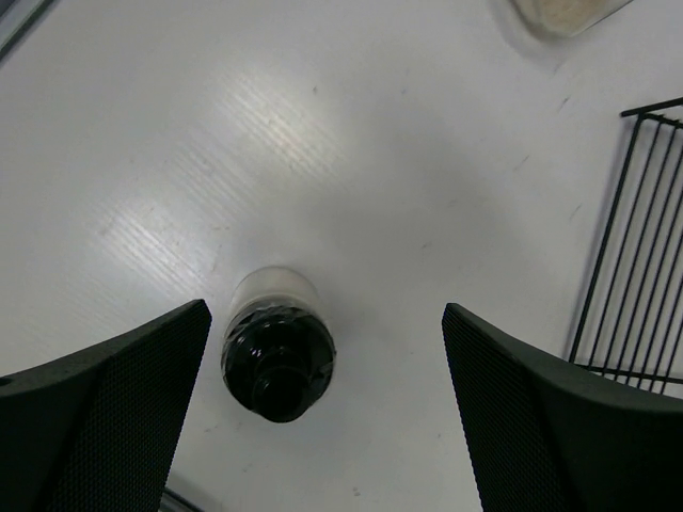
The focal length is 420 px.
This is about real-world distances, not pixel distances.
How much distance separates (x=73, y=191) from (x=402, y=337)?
257 millimetres

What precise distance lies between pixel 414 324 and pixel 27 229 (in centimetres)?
28.2

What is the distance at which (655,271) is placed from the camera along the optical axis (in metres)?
0.357

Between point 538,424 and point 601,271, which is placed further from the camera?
point 601,271

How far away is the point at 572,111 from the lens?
0.323m

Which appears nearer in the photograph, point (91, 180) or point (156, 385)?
point (156, 385)

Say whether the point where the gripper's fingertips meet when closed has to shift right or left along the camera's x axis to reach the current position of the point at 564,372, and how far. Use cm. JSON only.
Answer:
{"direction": "right", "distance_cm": 5.1}

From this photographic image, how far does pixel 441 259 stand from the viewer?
0.324 metres

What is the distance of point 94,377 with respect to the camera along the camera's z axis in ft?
0.273

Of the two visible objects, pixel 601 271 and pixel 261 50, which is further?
pixel 601 271

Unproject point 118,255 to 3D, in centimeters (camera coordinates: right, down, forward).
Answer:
(-15.2, -0.2, 28.7)

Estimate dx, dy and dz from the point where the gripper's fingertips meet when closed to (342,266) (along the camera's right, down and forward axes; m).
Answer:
(0.008, -0.012, 0.163)

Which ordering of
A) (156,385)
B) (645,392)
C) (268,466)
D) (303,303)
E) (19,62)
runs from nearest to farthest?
1. (645,392)
2. (156,385)
3. (303,303)
4. (19,62)
5. (268,466)

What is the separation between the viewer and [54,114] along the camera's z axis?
26.7cm

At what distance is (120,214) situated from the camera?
0.283 meters

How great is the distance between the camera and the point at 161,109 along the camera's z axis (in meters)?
0.276

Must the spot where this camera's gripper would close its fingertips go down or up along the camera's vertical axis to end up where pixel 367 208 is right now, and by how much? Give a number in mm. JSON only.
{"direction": "up", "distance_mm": 55}

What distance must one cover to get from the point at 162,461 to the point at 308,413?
223 mm

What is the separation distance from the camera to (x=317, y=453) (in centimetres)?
33.3

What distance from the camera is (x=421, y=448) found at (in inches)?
13.66

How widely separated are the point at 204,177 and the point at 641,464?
281mm

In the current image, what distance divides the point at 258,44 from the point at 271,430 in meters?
0.282

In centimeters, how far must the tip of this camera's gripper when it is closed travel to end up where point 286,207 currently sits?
16.3

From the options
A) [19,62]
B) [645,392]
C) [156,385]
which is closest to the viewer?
[645,392]

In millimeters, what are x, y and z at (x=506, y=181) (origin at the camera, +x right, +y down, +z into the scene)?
(129, -60, 323)

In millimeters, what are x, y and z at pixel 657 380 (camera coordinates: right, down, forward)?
(286, 109, 371)

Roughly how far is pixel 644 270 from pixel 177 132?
389 mm
